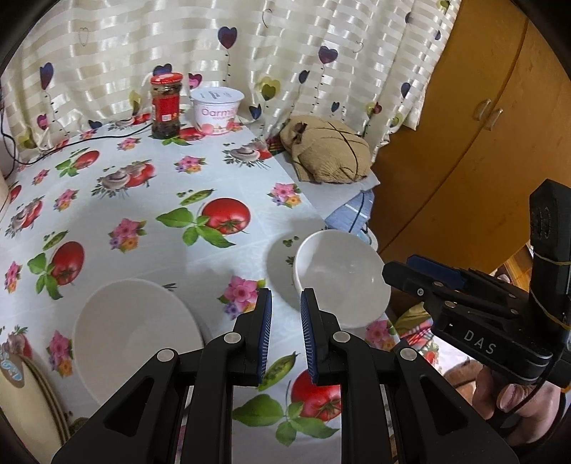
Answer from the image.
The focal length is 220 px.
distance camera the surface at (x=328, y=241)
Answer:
approximately 24.4 cm
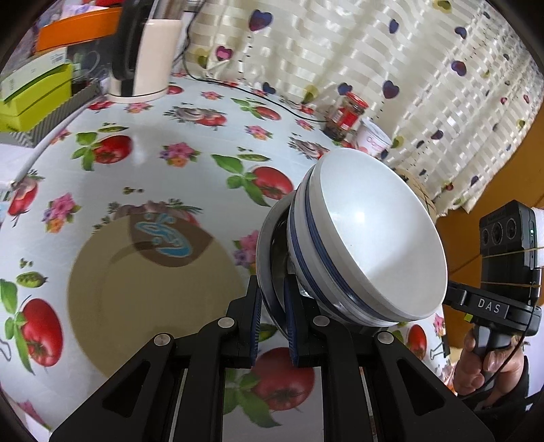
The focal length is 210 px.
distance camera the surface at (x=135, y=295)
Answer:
approximately 13.2 cm
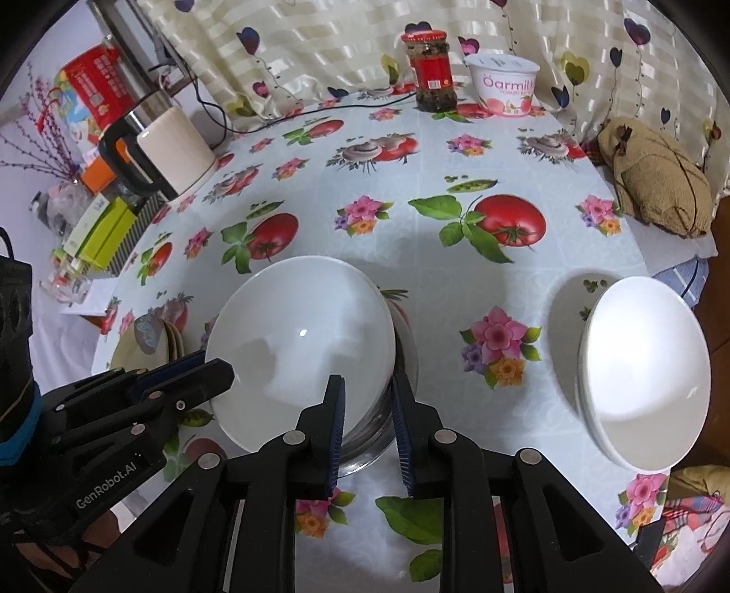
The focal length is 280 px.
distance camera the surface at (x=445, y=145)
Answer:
approximately 29.0 cm
